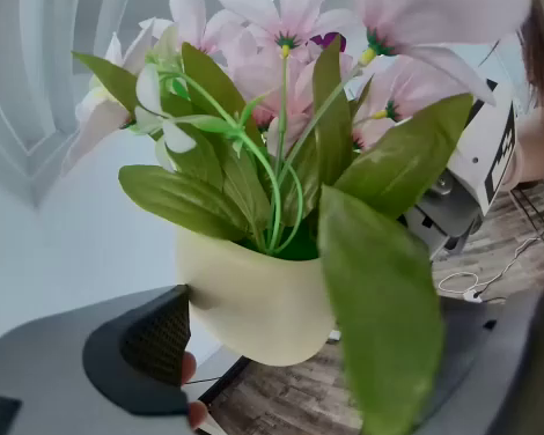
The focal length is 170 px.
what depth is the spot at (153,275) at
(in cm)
38.4
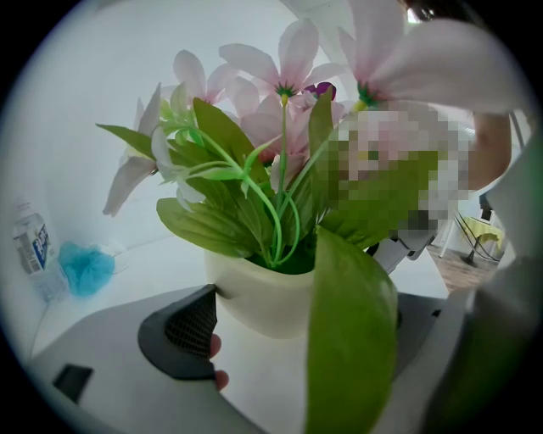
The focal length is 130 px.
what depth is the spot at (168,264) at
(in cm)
20.1
